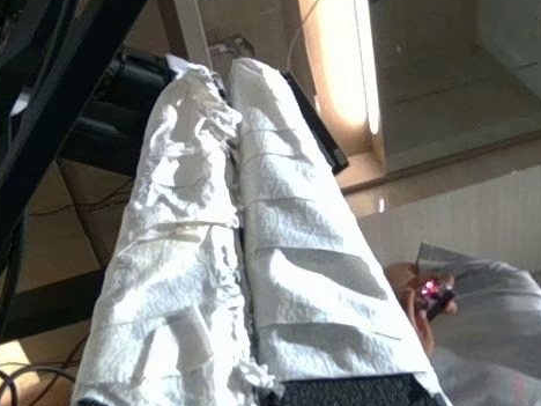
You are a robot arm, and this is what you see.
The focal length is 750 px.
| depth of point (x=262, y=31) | 1770mm. |
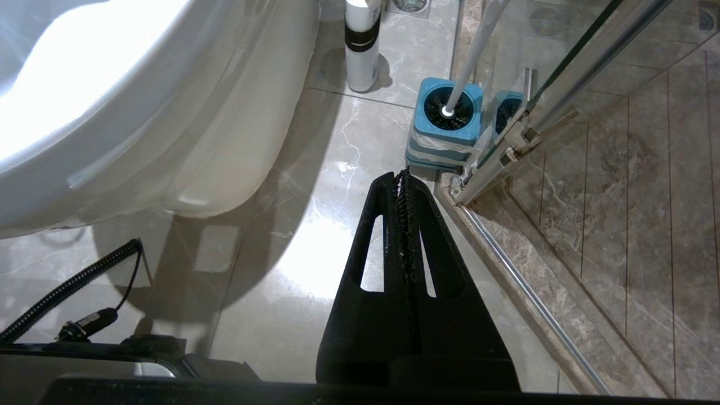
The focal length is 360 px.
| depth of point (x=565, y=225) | 638mm. |
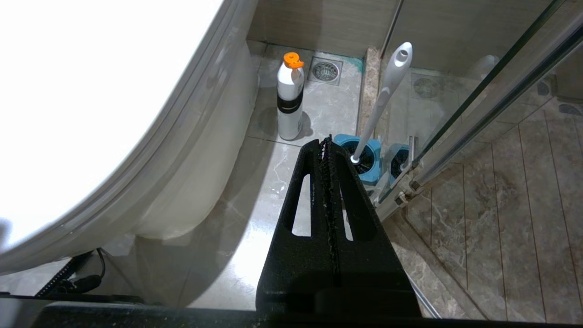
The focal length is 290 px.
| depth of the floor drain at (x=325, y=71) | 884mm. |
